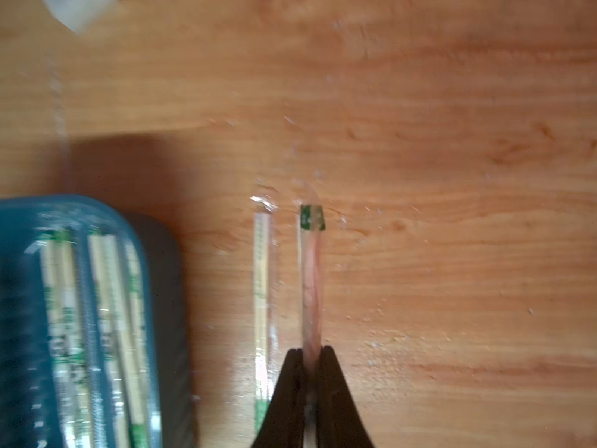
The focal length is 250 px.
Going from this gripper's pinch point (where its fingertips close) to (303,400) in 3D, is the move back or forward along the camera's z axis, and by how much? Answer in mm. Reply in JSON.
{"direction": "back", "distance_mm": 18}

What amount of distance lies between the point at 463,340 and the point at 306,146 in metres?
0.200

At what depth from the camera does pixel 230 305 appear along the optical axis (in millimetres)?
220

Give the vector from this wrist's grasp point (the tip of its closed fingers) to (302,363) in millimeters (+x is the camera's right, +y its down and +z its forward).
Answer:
(-4, -2, -5)

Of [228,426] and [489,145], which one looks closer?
[489,145]

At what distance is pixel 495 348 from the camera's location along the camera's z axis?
0.661ft

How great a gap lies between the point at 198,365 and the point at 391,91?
0.273 meters

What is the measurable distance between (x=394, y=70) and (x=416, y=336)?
0.208 meters

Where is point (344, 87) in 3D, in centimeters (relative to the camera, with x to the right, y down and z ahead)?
(3.9, -10.7, 20.7)

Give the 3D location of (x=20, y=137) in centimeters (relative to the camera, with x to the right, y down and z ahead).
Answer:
(-24.9, -7.3, 23.7)

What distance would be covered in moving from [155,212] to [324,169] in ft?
0.494

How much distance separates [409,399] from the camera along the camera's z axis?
0.209 m

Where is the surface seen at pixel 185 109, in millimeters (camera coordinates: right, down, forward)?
(-97, -92, 221)

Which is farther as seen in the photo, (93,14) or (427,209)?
(93,14)

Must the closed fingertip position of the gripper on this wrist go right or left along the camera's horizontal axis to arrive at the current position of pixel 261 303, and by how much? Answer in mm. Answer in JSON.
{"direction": "left", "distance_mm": 37}

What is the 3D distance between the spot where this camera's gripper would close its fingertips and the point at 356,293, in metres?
0.122

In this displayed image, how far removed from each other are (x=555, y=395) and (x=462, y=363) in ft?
0.258

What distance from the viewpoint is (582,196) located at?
191 millimetres

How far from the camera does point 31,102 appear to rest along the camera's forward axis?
0.235 meters

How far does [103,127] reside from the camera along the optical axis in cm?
22.8

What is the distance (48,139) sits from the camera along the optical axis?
0.234m

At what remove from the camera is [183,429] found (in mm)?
204

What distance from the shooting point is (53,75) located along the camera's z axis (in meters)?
0.232

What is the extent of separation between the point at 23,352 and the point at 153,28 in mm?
284
